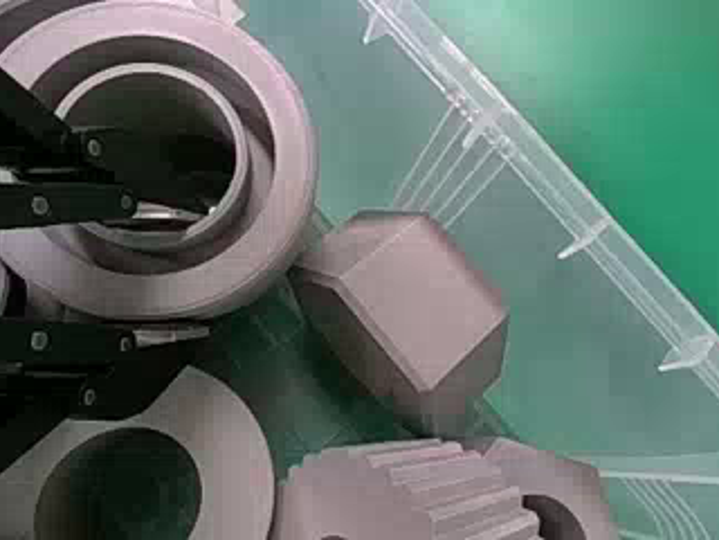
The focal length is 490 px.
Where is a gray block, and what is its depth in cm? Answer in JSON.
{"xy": [407, 311], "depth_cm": 17.2}
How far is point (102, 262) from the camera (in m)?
0.142
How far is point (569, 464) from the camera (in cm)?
21.3
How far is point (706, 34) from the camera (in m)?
0.430
